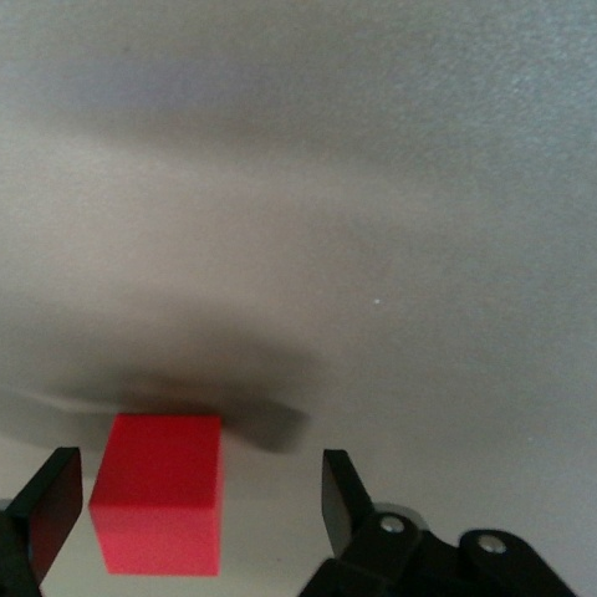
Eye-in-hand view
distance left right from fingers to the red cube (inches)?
0.4 inches to the left
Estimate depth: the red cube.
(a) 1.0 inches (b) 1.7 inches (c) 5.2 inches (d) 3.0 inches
c
